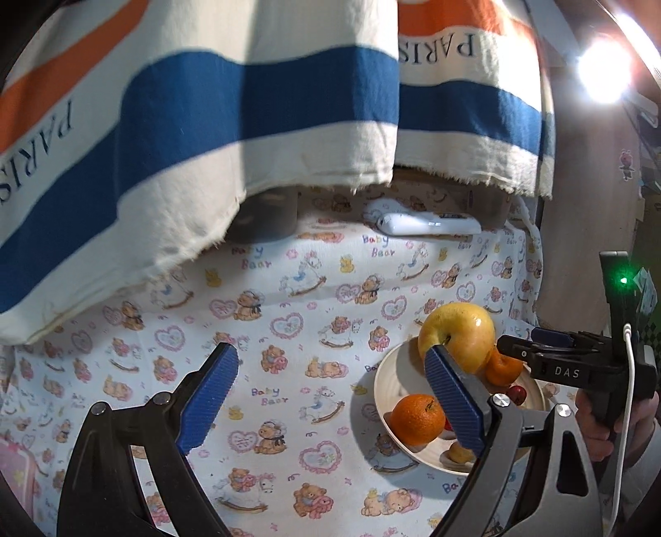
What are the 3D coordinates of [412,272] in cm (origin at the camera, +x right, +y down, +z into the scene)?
(10.0, -0.5, 29.1)

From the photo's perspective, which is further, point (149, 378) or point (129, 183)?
point (149, 378)

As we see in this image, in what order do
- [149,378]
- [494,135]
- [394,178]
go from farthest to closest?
[394,178]
[149,378]
[494,135]

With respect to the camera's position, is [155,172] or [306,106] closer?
[155,172]

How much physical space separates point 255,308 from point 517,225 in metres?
0.467

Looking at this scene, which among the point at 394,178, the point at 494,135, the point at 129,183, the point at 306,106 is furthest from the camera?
the point at 394,178

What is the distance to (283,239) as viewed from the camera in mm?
244

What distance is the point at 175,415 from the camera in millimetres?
59

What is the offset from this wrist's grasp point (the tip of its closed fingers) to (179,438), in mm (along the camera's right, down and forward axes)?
(-43, 12, -78)

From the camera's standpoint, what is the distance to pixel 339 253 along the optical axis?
0.252 m

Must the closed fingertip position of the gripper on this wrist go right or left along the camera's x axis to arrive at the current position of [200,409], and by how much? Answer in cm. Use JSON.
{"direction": "left", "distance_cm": 4.4}

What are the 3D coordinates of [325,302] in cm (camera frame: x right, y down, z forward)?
(-0.4, 2.9, 27.1)

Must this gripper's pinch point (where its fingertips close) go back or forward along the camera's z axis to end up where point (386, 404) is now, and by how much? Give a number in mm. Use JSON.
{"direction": "forward", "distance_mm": 84}

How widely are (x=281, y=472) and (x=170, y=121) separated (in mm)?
252

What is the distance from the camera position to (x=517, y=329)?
0.378m

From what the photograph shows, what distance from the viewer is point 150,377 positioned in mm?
222

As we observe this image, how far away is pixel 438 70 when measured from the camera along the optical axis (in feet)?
0.666

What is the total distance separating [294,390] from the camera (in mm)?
251

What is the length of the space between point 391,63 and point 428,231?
18.4 cm

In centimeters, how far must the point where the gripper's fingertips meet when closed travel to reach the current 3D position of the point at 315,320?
14.6

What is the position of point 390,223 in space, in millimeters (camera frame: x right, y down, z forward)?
(67, -57, 266)

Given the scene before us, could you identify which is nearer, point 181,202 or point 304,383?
point 181,202

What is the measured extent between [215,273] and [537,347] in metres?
0.293

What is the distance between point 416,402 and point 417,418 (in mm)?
16

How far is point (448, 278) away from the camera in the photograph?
0.320m

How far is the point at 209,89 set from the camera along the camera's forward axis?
0.099m

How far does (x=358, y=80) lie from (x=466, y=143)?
144 mm
